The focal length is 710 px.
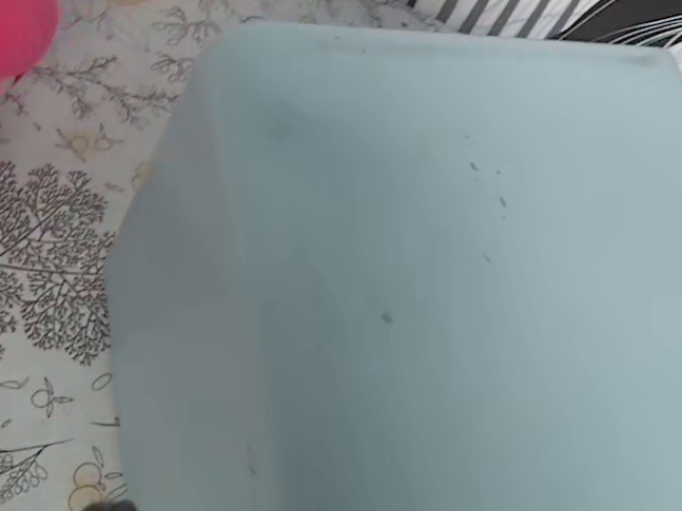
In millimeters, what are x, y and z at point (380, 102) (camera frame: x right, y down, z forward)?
(10, -35, 172)

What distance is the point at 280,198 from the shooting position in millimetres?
154

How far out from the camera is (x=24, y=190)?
30.0 cm

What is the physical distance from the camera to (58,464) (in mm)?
278

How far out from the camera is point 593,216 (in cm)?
19.0

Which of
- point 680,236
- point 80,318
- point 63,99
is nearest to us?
point 680,236

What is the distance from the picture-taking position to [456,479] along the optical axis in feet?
0.489

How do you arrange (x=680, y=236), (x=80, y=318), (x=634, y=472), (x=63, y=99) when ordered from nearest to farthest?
(x=634, y=472)
(x=680, y=236)
(x=80, y=318)
(x=63, y=99)

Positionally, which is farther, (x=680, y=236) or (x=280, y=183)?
(x=680, y=236)

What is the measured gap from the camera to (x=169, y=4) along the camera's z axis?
0.353 meters

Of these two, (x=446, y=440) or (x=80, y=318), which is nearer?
(x=446, y=440)

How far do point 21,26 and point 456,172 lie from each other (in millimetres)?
160

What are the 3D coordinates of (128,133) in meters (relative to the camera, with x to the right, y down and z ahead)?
(-0.092, -0.052, 0.325)

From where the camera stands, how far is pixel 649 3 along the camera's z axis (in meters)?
0.410

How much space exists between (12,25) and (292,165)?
0.459ft

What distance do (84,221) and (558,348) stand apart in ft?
0.683

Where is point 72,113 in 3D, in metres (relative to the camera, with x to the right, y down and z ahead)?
(-0.114, -0.059, 0.317)

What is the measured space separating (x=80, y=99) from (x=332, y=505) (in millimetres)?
235

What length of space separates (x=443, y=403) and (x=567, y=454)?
3.2 cm

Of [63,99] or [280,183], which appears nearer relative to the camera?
[280,183]

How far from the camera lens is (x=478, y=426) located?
0.507ft

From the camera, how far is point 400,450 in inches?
5.77
